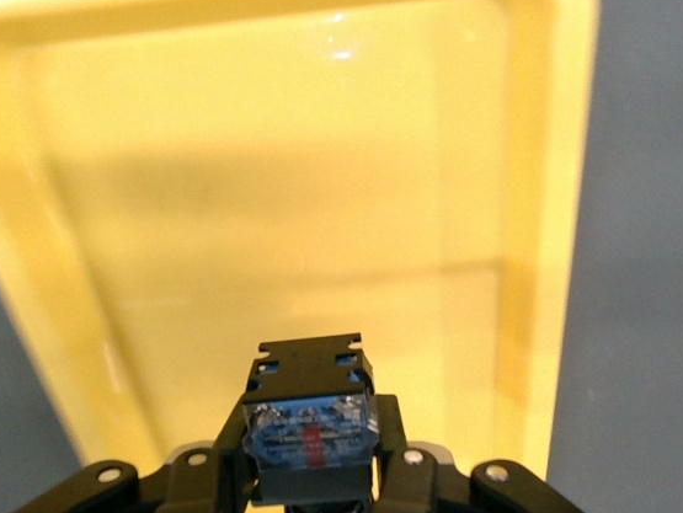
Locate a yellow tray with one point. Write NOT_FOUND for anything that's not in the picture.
(288,209)
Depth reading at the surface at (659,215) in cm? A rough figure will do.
24 centimetres from the camera.
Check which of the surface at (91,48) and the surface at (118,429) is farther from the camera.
That would be the surface at (118,429).
